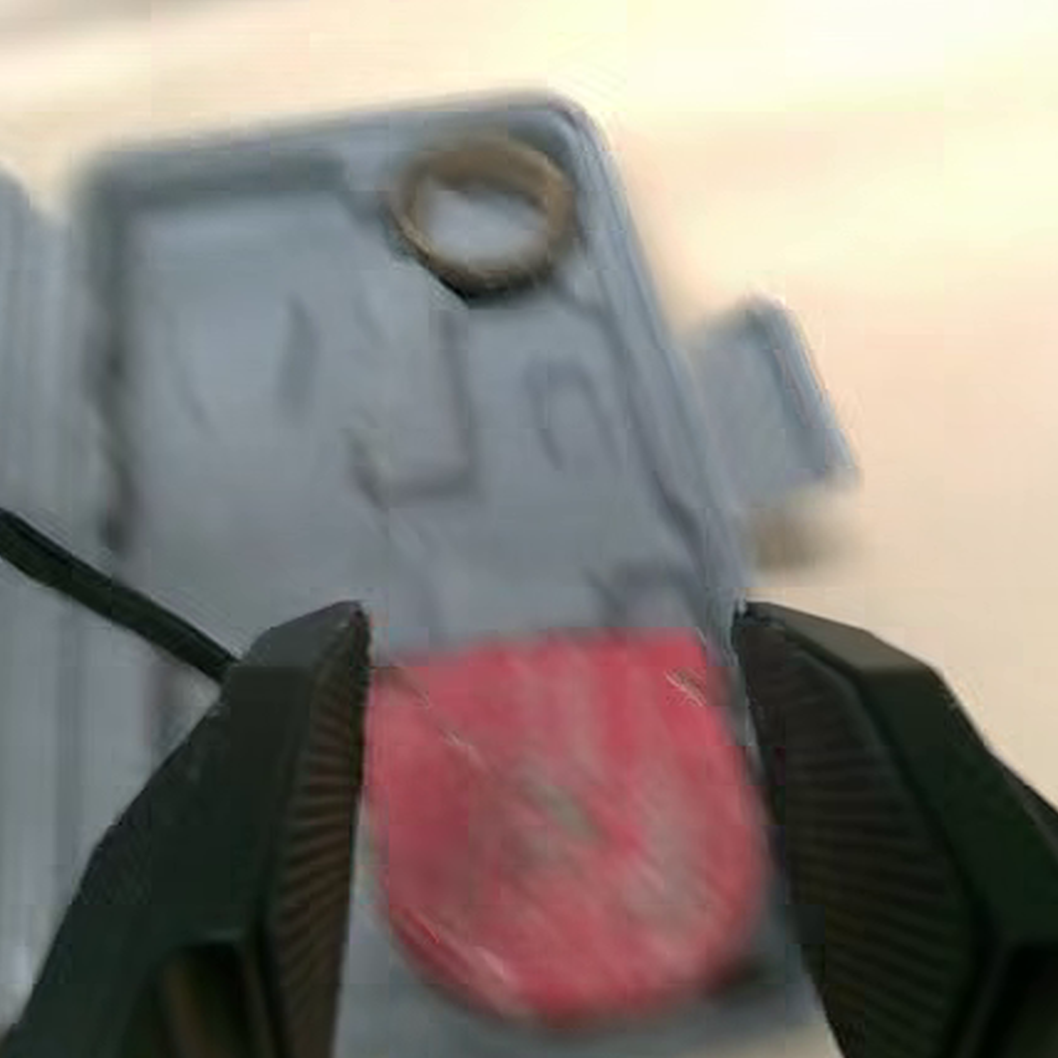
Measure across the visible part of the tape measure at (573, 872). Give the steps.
True span ≈ 5.8 cm
Edge pixels: (540, 640), (595, 1022)
Span in pixels = sqrt((595 - 540)^2 + (1022 - 640)^2) = 386 px
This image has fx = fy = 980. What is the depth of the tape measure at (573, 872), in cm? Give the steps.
Distance from the camera = focal length * true span / span in pixels = 980 * 5.8 / 386 = 14.7 cm
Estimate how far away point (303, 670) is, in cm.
8.3
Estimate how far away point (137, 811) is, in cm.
6.9
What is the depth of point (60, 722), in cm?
16.7
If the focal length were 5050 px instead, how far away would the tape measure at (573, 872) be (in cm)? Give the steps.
Distance from the camera = focal length * true span / span in pixels = 5050 * 5.8 / 386 = 75.9 cm
